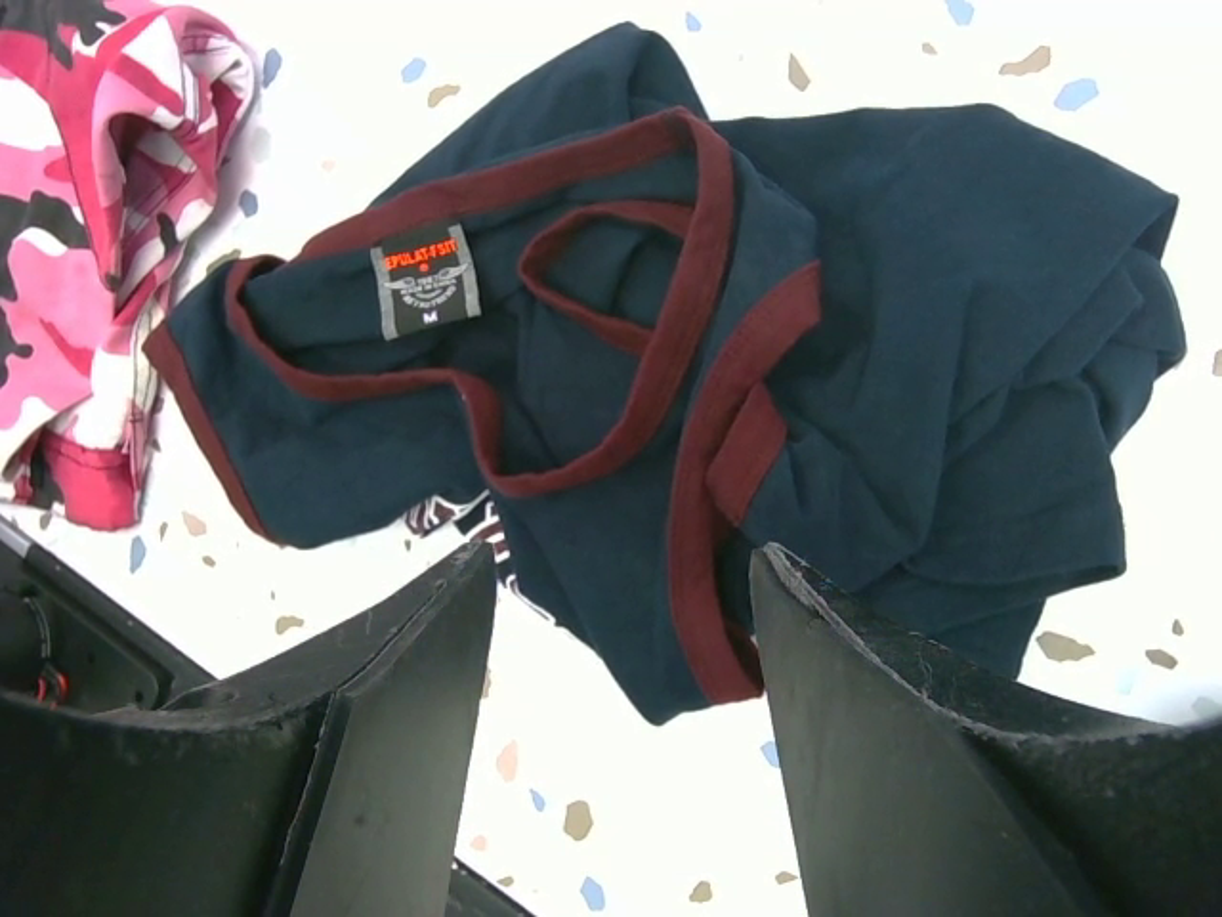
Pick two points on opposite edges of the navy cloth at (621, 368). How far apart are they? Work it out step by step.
Physical size ≈ 38.6 cm
Opposite edges: (208, 276), (1111, 479)
Size in pixels = √((1111 - 208)² + (479 - 276)²) = 926 px
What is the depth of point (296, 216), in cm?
38.9
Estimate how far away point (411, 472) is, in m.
0.30
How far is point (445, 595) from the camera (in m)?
0.11
